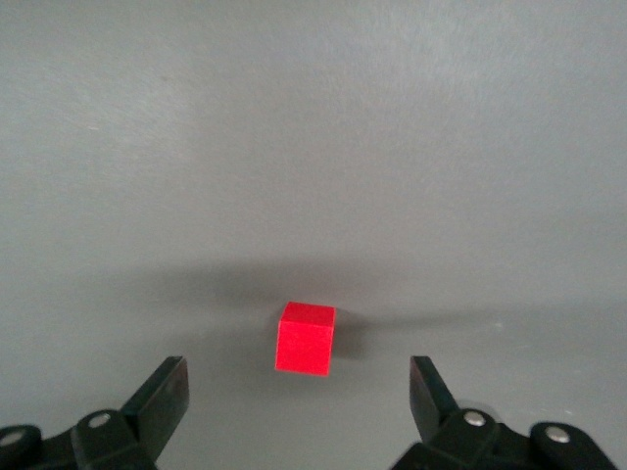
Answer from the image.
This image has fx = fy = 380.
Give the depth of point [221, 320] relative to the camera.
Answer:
~11.0 in
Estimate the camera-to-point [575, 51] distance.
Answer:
~9.2 in
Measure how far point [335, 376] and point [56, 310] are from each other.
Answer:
~8.6 in
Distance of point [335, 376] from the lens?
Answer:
~11.0 in
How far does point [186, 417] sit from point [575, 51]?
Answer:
~14.6 in
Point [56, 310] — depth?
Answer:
~11.3 in
